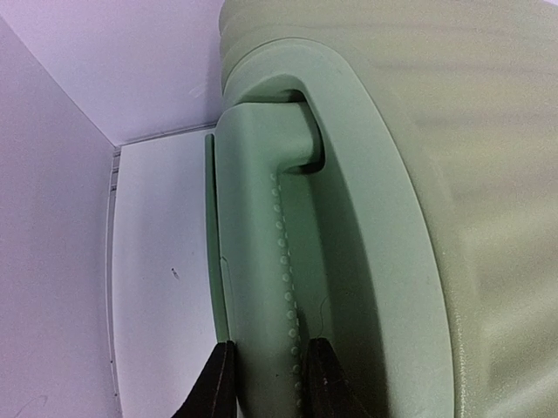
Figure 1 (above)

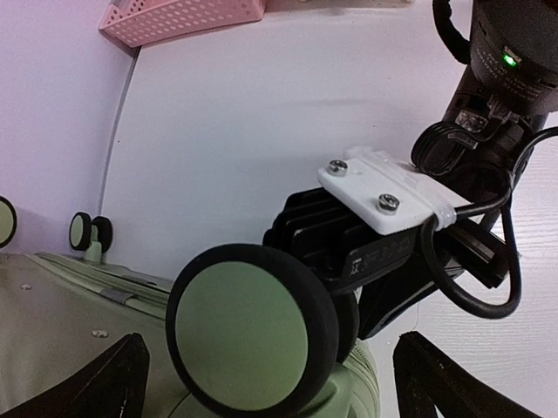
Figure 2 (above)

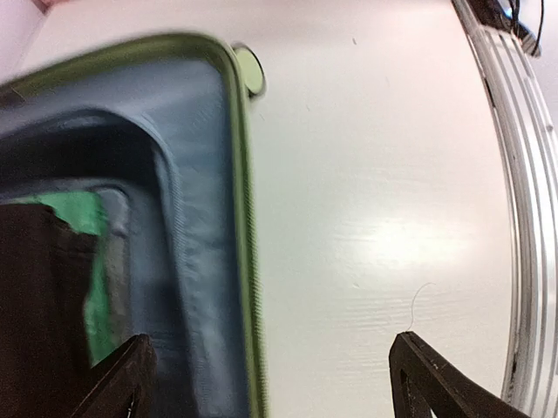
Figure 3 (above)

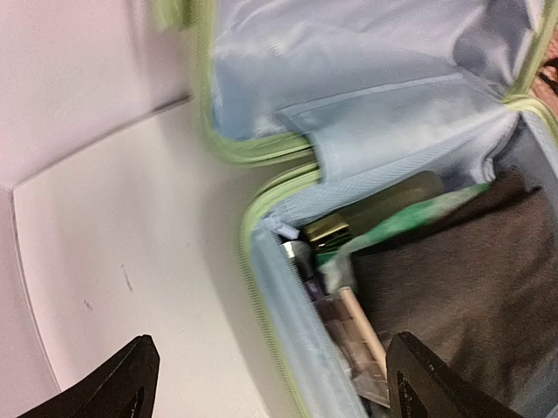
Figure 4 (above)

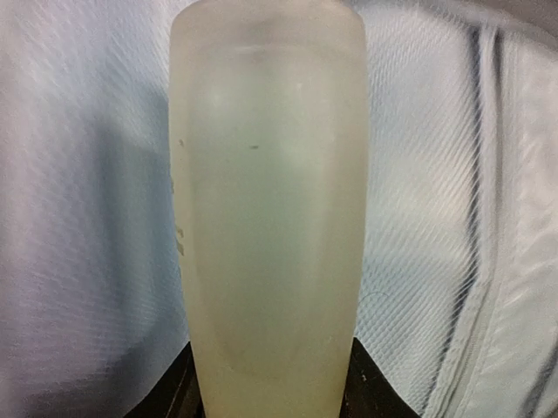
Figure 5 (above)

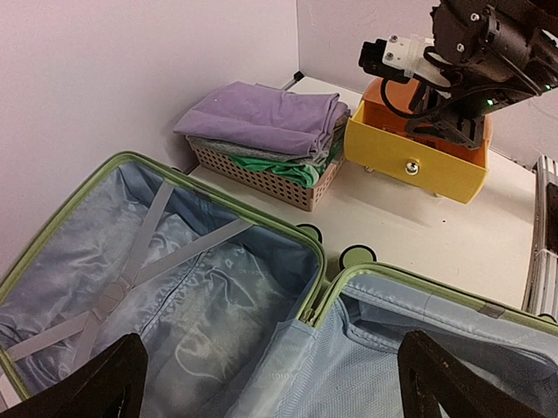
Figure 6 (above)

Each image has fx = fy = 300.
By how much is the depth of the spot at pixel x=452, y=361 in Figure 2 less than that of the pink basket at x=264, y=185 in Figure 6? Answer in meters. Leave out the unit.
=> 0.476
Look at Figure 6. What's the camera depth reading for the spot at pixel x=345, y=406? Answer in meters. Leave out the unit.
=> 0.324
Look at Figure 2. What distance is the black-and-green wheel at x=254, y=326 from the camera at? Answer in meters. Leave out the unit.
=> 0.081
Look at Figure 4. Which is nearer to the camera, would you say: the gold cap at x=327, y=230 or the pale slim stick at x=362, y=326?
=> pale slim stick
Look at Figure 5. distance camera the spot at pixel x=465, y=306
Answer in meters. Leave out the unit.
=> 0.141
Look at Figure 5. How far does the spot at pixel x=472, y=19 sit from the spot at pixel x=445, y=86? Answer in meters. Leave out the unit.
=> 0.054
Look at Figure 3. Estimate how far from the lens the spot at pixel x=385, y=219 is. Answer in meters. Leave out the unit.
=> 0.271
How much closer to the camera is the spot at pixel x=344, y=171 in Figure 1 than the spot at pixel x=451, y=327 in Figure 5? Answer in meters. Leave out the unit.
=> 0.050
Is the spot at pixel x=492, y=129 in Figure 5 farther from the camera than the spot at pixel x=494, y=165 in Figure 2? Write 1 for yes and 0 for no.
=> 1
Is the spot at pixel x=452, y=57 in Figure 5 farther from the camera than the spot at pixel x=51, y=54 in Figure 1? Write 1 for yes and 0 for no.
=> 0
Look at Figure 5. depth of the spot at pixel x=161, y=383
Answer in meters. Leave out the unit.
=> 0.066
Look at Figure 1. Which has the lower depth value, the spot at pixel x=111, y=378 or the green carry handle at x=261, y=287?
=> green carry handle at x=261, y=287
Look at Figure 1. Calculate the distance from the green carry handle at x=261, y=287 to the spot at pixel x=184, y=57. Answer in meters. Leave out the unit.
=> 0.295
